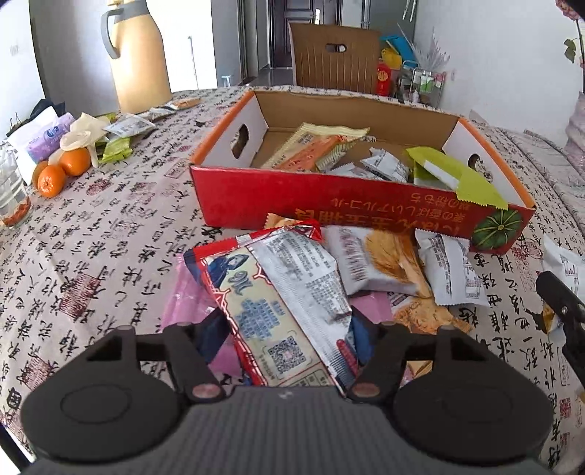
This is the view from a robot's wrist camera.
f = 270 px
- camera-to-point at (61, 314) distance (metres): 0.184
- the point at (483, 89) distance to camera (metres): 1.006
- point-to-point distance the point at (61, 314)–the point at (505, 352) (metres): 0.395
- distance the point at (483, 89) to the point at (89, 103) (metres): 4.128
- the point at (89, 103) depth from viewpoint (metres): 2.549
- the point at (358, 126) compared to the point at (505, 352), nearer: point at (505, 352)
